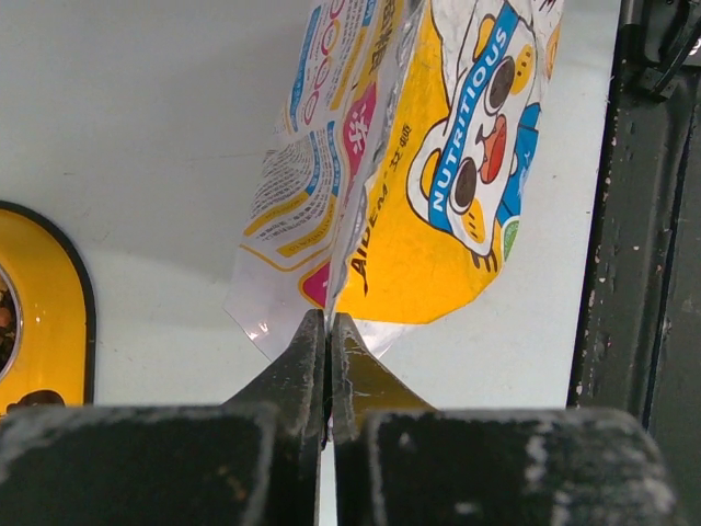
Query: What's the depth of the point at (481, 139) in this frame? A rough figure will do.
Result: 22 centimetres
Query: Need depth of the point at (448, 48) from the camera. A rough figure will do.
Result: 18 centimetres
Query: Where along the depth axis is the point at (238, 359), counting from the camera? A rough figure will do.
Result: 42 centimetres
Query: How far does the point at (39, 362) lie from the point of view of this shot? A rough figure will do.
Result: 39 centimetres
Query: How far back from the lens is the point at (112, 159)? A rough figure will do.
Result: 42 centimetres
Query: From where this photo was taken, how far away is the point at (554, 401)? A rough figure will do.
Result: 41 centimetres
